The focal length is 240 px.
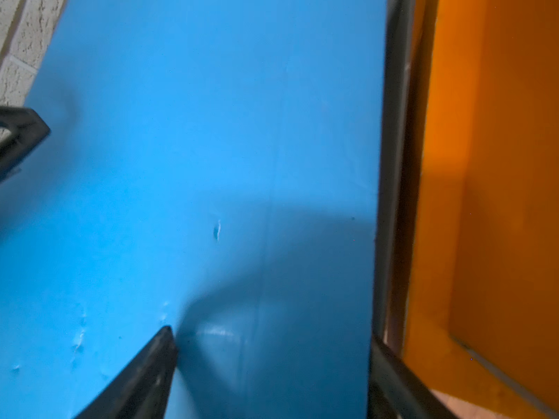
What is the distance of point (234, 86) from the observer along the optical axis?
4.17 inches

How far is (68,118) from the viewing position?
0.423ft

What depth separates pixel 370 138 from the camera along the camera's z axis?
91 millimetres

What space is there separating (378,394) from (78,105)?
0.195m

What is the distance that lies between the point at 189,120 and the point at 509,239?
0.463 ft

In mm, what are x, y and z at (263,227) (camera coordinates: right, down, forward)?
(-6, 7, 92)

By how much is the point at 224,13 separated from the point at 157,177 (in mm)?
86

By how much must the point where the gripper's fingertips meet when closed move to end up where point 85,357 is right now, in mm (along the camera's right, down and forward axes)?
(-79, 10, 1)

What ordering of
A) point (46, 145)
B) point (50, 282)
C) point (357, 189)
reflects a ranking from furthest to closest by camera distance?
point (46, 145) → point (50, 282) → point (357, 189)

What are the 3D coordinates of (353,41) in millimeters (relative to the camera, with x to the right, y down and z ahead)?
(31, -66, 99)

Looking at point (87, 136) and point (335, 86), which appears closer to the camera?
point (335, 86)

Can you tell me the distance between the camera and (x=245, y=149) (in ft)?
0.325

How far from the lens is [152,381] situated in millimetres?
76

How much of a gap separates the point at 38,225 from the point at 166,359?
10.5 centimetres

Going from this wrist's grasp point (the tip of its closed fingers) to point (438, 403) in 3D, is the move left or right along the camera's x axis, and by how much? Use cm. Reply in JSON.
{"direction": "right", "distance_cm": 4.4}

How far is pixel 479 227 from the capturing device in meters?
0.112

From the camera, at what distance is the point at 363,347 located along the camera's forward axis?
82 millimetres

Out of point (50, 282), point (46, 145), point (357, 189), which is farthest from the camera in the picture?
point (46, 145)

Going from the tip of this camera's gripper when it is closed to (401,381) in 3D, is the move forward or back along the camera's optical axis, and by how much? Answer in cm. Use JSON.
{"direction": "back", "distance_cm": 2.7}

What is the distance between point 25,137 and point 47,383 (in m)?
0.119

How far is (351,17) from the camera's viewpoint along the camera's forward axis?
0.333 feet

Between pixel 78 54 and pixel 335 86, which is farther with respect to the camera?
pixel 78 54

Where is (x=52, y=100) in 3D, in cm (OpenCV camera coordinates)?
(-14.1, -6.3, 13.7)

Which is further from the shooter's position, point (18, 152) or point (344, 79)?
point (18, 152)

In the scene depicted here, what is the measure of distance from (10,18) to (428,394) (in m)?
0.638

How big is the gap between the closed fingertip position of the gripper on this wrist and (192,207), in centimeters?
6.0

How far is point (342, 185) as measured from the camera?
9.0cm
